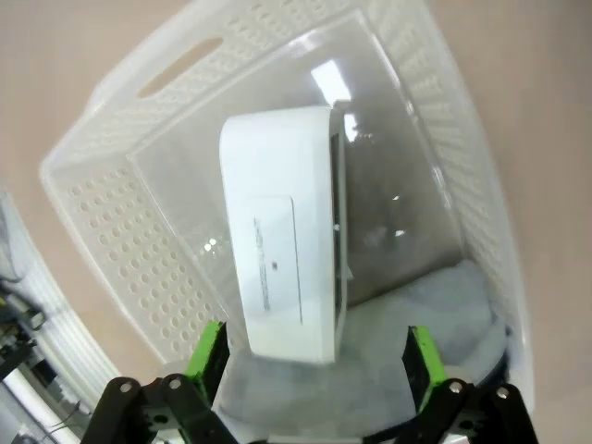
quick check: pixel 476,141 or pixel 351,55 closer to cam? pixel 476,141
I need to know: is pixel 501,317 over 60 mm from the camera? yep
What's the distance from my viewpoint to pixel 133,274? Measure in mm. 195 mm
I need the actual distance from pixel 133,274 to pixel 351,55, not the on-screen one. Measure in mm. 189 mm
